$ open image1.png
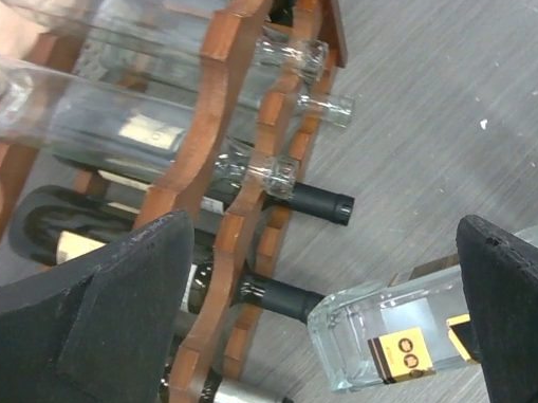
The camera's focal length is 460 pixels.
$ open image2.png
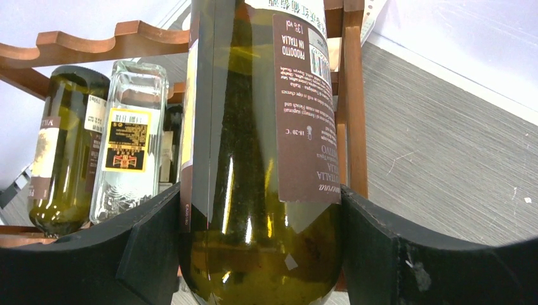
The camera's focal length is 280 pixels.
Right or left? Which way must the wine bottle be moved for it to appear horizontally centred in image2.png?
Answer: right
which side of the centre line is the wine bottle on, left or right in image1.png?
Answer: left
